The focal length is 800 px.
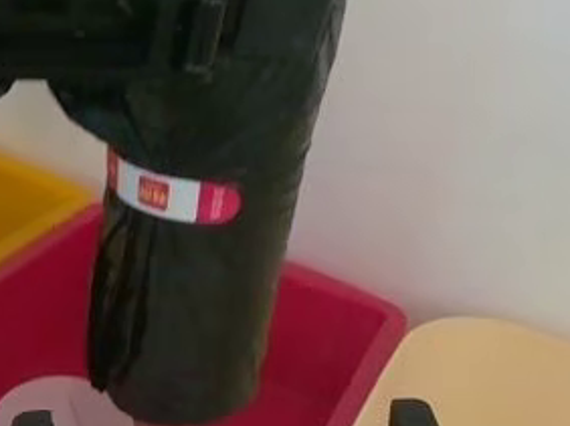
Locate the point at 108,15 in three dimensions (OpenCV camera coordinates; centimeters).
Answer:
(-3.1, -3.5, 13.8)

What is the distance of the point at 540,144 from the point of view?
387 millimetres

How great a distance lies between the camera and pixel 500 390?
0.401 m

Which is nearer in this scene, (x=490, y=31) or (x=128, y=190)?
(x=128, y=190)

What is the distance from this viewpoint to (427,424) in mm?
165

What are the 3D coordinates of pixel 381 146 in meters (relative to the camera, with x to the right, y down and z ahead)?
(0.048, -0.034, 0.419)

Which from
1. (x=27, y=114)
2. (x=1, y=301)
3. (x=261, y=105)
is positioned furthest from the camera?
(x=27, y=114)

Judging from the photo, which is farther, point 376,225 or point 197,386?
point 376,225

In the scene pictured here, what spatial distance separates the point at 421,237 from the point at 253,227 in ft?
0.813

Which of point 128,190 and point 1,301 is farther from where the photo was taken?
point 1,301

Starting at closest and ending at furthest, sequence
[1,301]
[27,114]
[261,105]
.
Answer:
[261,105], [1,301], [27,114]

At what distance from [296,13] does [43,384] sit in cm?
17.4

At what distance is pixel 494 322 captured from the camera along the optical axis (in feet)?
1.296

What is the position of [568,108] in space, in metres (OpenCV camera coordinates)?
(0.126, -0.047, 0.376)

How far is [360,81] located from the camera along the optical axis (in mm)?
409

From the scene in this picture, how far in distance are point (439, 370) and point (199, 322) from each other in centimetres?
21.6

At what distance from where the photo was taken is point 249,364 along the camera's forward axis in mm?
225

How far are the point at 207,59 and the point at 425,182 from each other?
28.3cm

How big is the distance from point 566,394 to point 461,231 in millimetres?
94

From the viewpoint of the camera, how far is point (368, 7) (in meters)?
0.392

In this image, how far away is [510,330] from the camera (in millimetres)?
394

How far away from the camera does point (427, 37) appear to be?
0.388m

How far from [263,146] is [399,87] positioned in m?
0.233
